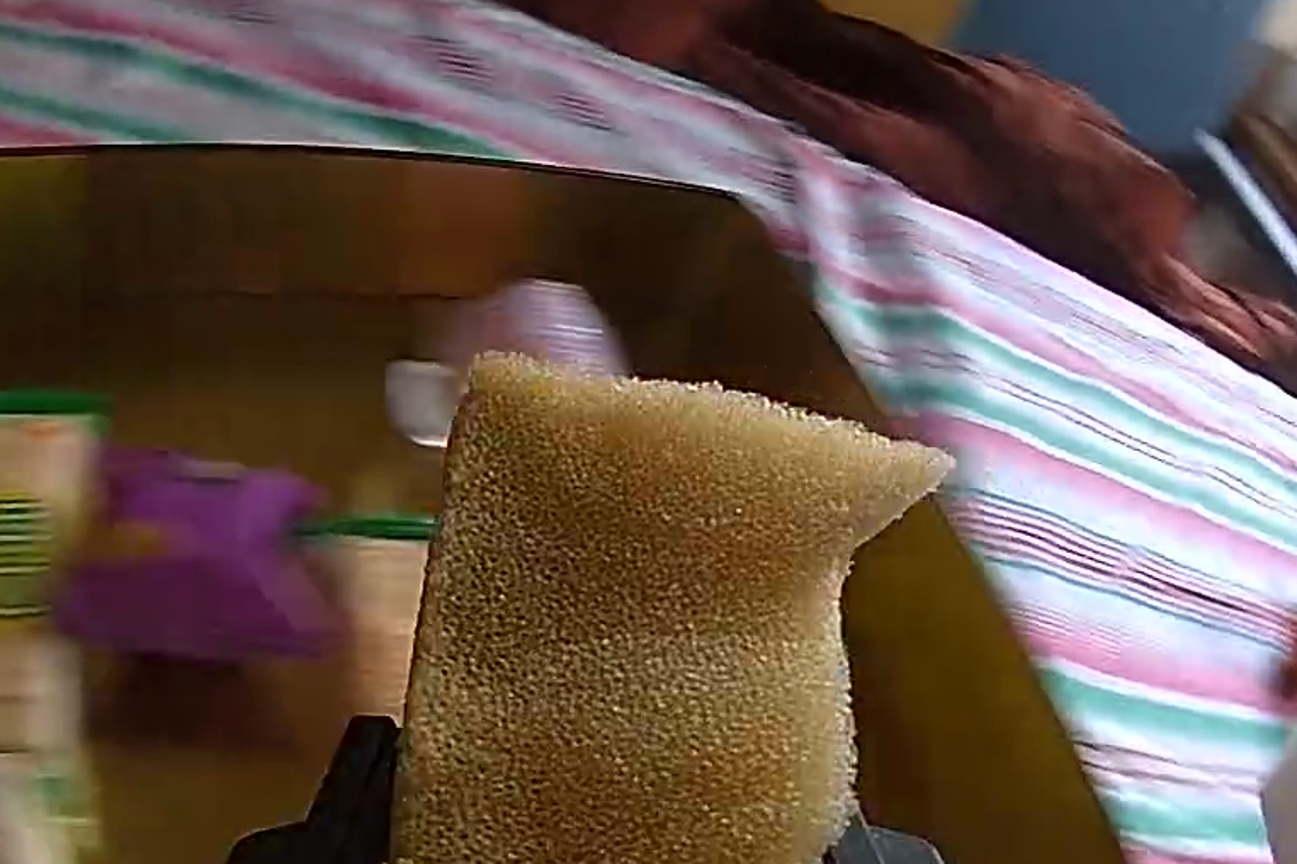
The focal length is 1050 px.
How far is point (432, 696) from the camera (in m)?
0.102
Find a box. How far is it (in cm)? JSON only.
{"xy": [334, 232], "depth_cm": 29.4}
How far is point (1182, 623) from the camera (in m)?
0.372
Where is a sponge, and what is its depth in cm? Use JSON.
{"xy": [640, 725], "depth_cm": 10.0}
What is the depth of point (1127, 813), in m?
0.288
